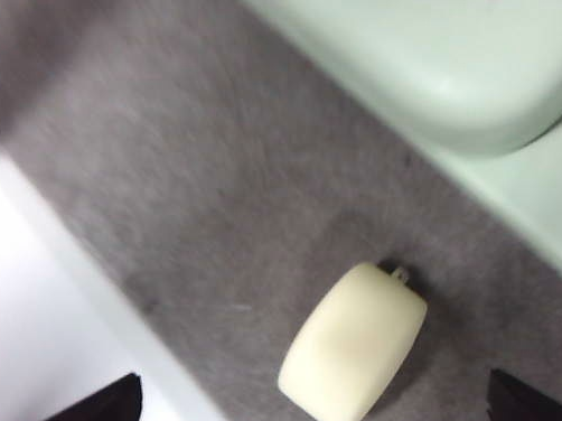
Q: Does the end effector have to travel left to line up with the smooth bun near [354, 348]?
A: No
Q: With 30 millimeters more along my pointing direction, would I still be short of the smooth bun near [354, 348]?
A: Yes
